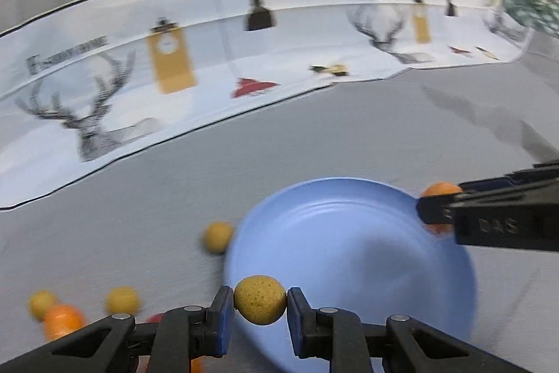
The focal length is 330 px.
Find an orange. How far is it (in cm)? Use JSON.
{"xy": [63, 319], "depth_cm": 19.9}
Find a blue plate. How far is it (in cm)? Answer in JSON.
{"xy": [358, 256], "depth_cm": 26.4}
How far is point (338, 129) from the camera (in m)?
0.401
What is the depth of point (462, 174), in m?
0.342
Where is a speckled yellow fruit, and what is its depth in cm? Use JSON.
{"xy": [260, 300], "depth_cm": 14.3}
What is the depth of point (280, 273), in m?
0.255
